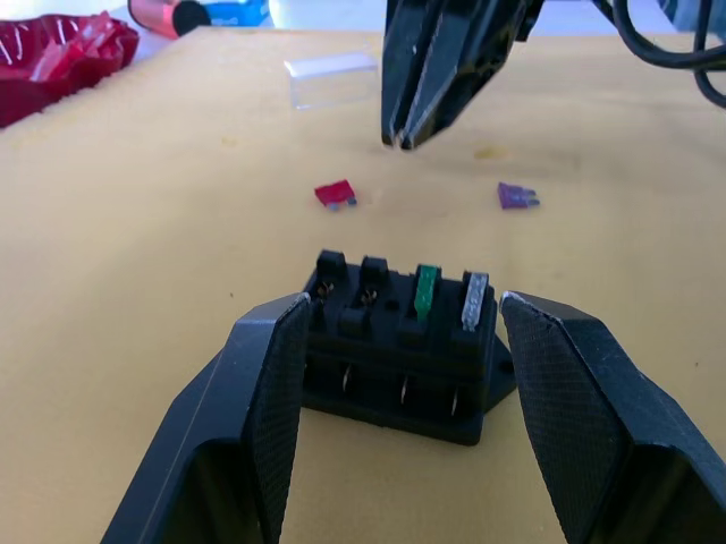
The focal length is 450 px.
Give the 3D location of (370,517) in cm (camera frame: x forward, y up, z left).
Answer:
(12.1, -6.7, -0.2)

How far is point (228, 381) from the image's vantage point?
0.065 metres

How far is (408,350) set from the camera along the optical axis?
0.425ft

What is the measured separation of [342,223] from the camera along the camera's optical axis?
0.727ft

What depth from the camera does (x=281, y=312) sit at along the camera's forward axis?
0.081 meters

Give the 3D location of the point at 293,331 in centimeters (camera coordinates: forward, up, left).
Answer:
(8.3, -1.1, 1.3)

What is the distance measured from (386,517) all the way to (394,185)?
0.554 ft

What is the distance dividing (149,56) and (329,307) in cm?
44.6

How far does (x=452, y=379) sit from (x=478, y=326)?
0.017 m

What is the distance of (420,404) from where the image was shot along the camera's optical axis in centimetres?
13.7

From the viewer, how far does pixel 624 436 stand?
0.186ft

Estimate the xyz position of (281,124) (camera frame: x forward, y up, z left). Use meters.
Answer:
(0.312, 0.104, 0.056)

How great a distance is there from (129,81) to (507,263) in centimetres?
38.8

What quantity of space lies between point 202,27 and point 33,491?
55.2 cm

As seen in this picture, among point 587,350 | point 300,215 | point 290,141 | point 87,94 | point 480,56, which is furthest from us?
point 87,94

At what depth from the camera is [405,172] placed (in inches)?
10.02

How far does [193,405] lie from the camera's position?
63 mm

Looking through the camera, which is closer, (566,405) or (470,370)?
(566,405)

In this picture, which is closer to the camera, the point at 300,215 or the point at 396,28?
the point at 396,28

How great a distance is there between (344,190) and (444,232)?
0.197 ft

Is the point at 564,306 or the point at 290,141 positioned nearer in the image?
the point at 564,306

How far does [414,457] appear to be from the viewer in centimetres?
13.5

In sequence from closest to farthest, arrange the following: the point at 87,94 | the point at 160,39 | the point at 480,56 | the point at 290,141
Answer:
the point at 480,56
the point at 290,141
the point at 87,94
the point at 160,39
